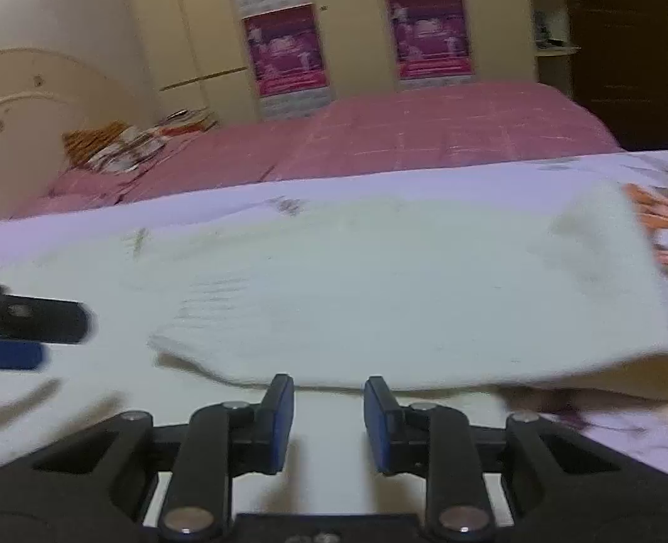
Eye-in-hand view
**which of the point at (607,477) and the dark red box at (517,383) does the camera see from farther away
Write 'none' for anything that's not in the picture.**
none

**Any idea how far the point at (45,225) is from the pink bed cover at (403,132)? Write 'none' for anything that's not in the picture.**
approx. 110.2 cm

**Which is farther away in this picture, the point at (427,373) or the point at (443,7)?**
the point at (443,7)

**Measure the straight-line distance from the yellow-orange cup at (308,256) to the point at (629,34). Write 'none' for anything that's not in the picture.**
none

